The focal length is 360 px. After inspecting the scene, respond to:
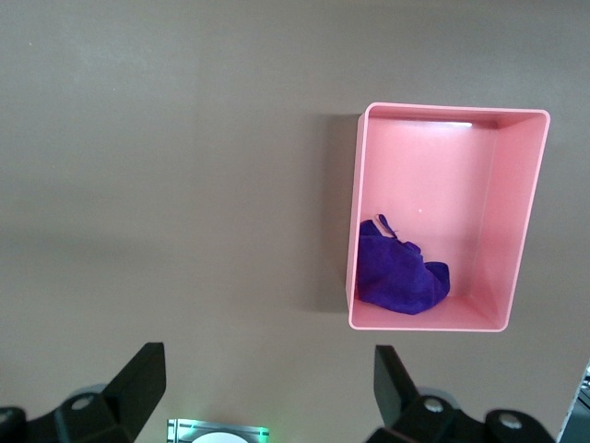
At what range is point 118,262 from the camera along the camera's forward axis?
23.75 inches

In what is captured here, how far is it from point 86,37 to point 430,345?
755mm

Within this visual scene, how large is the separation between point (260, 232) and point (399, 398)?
0.49 m

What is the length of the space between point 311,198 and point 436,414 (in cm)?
49.1

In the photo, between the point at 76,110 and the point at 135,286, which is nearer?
the point at 76,110

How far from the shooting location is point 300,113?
546 mm

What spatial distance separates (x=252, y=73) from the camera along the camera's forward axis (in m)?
0.53

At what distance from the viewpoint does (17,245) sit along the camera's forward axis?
0.59 meters

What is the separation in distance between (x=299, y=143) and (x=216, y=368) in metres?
0.44

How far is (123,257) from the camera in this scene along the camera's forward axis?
1.970 feet

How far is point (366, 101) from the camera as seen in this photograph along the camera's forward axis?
54.3 cm

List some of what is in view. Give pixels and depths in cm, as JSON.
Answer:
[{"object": "cloth", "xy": [401, 277], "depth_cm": 56.3}, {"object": "pink bin", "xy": [443, 165], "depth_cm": 57.0}]

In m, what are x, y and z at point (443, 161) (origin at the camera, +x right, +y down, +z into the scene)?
(0.234, -0.097, 0.568)

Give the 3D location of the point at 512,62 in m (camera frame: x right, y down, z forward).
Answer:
(0.323, -0.241, 0.531)

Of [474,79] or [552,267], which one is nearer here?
[474,79]

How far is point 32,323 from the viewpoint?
2.069 feet

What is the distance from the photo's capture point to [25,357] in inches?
25.52
